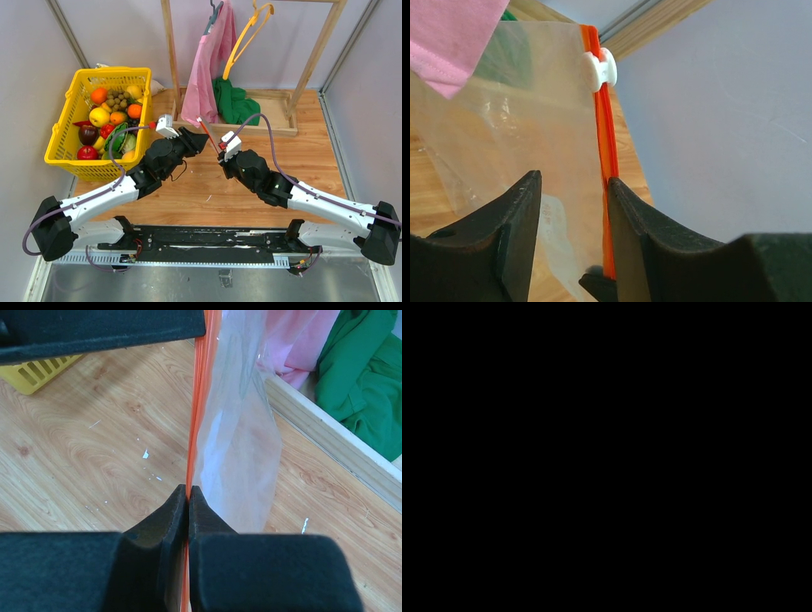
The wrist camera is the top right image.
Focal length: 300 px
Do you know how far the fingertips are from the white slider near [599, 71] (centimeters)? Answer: About 6.2 cm straight-line.
